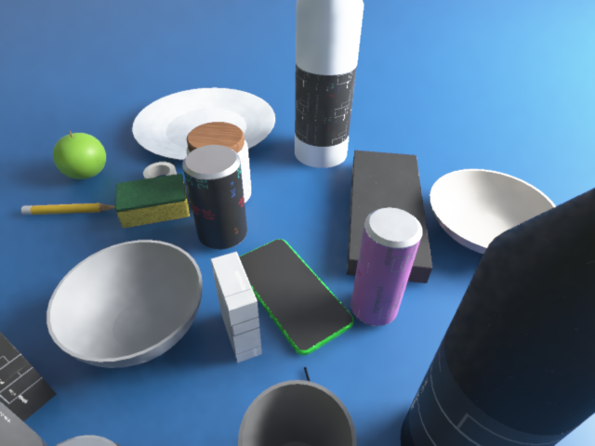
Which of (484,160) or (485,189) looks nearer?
(485,189)

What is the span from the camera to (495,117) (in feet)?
2.614

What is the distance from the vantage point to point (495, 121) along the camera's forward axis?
2.581 feet

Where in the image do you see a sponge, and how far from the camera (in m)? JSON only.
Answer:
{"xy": [152, 201], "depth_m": 0.551}

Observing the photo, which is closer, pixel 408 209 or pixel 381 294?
pixel 381 294

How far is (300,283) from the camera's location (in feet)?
1.603

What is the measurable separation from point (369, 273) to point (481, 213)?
10.85 inches

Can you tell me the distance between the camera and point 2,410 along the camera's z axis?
0.302 m

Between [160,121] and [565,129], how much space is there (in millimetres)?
748

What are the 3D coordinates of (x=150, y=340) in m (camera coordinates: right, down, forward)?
(-0.156, 0.124, 0.437)

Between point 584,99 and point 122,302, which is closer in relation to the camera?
point 122,302

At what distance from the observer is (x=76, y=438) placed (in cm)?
26.1

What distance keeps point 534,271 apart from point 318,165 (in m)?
0.499

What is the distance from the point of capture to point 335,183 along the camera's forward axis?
642 mm

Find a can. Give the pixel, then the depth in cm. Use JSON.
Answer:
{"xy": [384, 265], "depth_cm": 38.4}

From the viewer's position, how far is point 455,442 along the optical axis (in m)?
0.276

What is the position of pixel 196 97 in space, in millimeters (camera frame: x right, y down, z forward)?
(-198, -247, 812)

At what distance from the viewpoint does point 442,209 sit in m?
0.578

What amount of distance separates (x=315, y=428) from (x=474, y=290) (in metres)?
0.200

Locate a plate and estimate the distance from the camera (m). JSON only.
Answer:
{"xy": [196, 109], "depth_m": 0.796}

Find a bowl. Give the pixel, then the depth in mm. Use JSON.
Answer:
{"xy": [483, 205], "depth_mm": 598}
